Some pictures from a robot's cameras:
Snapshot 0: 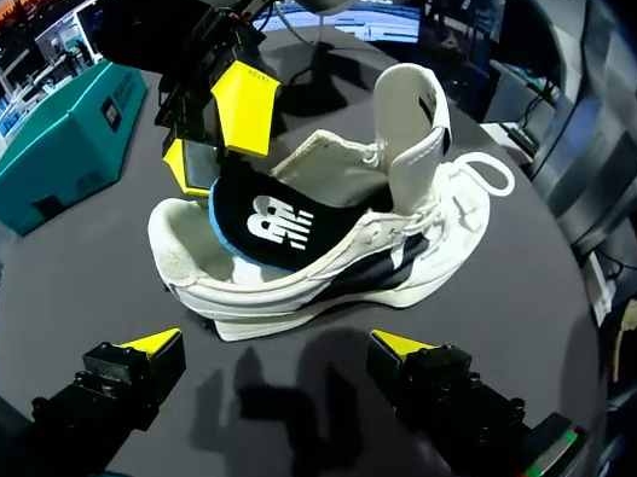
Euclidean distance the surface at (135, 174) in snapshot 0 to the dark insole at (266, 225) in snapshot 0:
11.8 inches.
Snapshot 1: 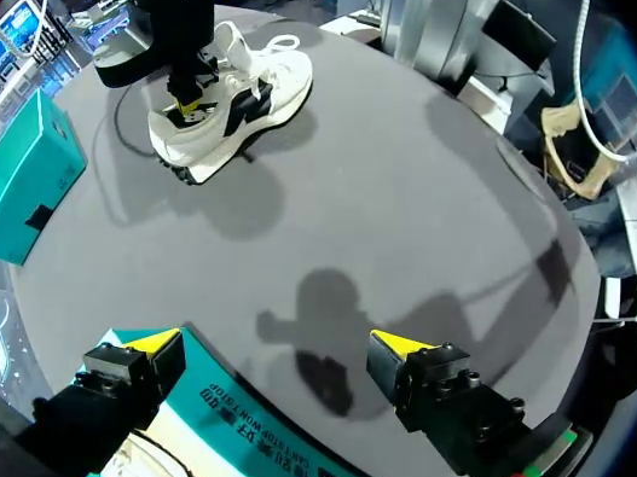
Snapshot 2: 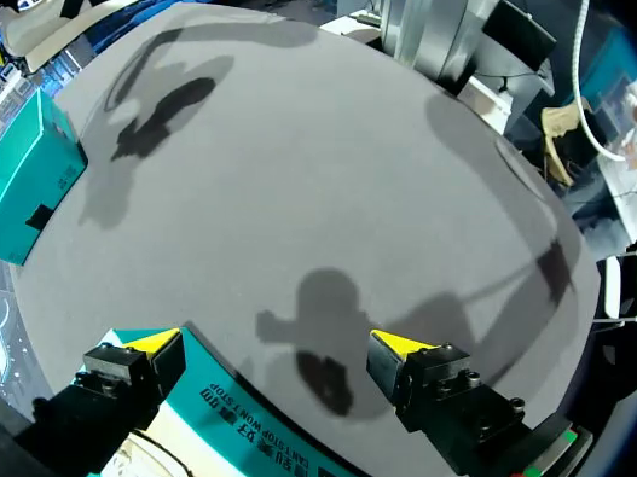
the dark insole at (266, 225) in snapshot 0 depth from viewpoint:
5.3 inches.
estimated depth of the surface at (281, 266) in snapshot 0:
5.2 inches.
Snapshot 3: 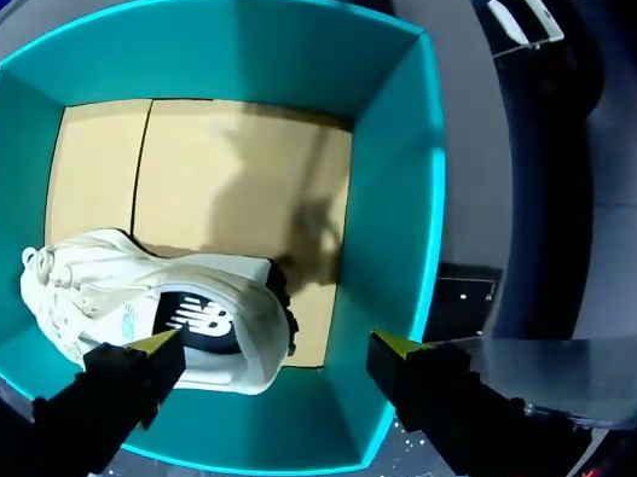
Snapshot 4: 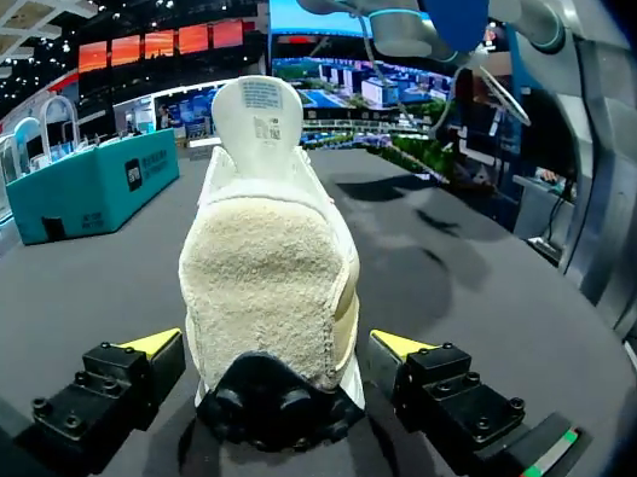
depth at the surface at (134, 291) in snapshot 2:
11.2 inches.
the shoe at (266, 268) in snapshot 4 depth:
3.1 inches.
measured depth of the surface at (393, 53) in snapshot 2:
26.7 inches.
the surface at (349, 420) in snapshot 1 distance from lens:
10.0 inches.
